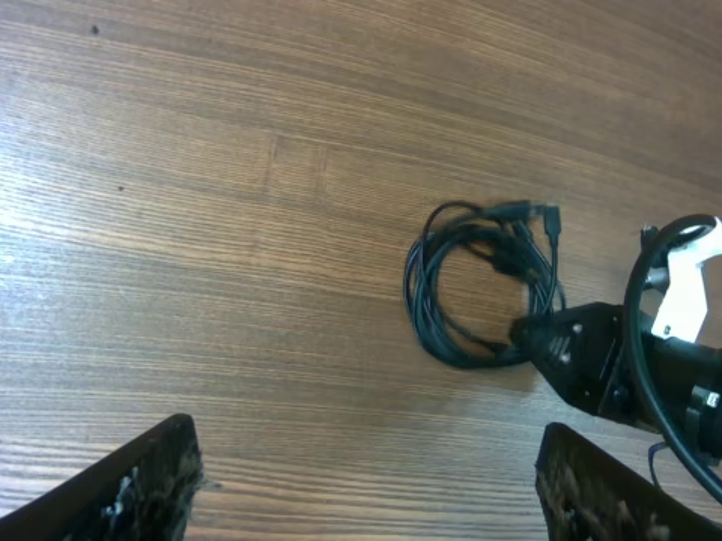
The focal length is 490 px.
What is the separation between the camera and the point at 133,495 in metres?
0.07

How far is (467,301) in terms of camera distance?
0.37 meters

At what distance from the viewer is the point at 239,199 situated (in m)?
0.34

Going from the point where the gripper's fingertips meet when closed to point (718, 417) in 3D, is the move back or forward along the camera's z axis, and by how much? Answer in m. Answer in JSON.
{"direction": "forward", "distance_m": 0.151}

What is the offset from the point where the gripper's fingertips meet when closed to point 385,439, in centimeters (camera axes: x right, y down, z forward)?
(1.6, 8.7, 25.3)

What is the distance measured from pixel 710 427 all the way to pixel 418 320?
0.19m

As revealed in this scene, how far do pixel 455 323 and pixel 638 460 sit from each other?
0.20 metres

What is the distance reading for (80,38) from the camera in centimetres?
32.1

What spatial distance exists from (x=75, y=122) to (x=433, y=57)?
0.854 feet

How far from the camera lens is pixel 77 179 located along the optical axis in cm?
31.4

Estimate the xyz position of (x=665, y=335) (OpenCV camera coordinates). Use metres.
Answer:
(0.185, 0.040, 0.288)

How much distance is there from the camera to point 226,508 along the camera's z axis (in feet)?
1.05

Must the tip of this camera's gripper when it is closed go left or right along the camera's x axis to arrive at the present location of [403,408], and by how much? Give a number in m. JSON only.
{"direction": "right", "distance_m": 0.029}

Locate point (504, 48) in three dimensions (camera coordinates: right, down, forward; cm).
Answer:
(12.0, -18.4, 40.0)

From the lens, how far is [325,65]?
36.1 centimetres

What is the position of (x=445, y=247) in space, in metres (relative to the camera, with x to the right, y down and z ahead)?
(0.065, -0.018, 0.370)

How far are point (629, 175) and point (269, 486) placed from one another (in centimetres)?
38.8

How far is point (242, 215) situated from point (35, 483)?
20.5cm

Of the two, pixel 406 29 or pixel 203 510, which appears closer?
pixel 203 510

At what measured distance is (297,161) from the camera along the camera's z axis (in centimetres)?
35.0

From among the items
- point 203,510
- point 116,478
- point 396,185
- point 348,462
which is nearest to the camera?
point 116,478

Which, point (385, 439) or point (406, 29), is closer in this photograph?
point (385, 439)

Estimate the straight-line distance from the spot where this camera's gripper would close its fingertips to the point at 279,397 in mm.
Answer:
250

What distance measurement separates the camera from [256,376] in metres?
0.33

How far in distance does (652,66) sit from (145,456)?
1.703 feet

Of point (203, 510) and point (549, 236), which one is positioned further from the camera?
point (549, 236)

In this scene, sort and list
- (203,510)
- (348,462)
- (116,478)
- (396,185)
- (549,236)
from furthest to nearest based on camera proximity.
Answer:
(549,236), (396,185), (348,462), (203,510), (116,478)
